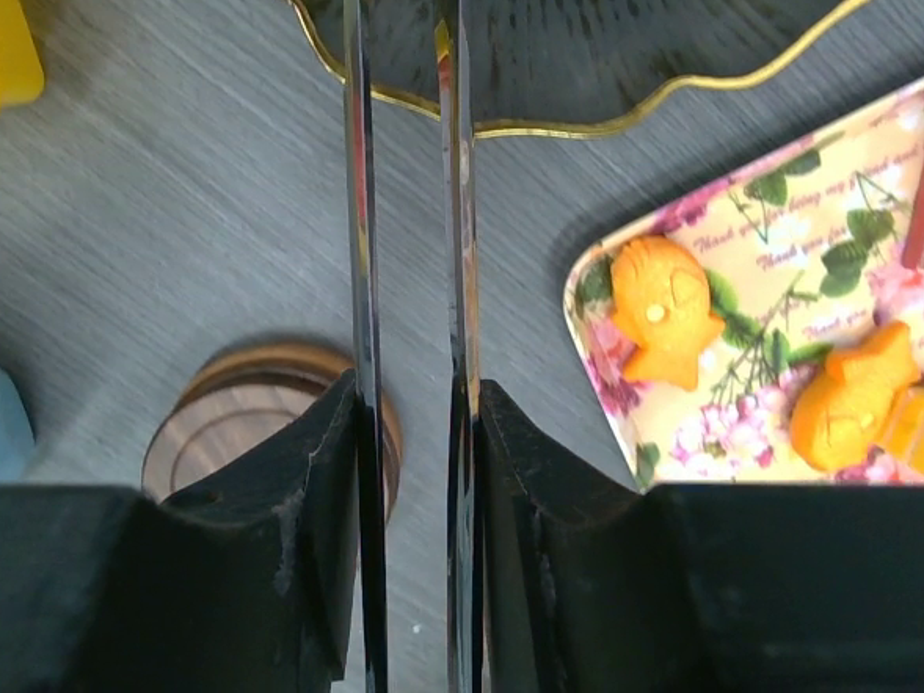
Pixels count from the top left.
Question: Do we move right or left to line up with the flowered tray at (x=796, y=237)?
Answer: Right.

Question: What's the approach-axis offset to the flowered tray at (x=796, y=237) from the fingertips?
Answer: 8.9 cm.

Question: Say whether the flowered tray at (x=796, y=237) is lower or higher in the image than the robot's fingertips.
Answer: Higher.

